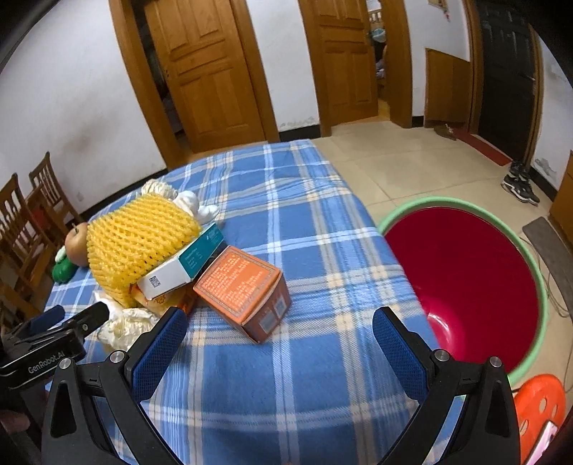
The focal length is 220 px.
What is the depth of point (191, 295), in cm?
17.4
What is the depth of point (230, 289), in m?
0.134
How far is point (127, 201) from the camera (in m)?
0.364
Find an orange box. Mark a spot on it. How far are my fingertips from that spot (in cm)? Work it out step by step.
Where the fingertips would meet: at (283, 305), depth ~ 12.9 cm
Orange box: at (247, 289), depth ~ 13.2 cm
Forward = object depth - fingertip depth = 13.2 - 12.9 = 0.3 cm
Right of the fingertips ~ -2.2 cm
Down from the fingertips ~ -0.9 cm
Total distance = sqrt(forward**2 + right**2 + down**2) = sqrt(0.3**2 + (-2.2)**2 + (-0.9)**2) = 2.4 cm
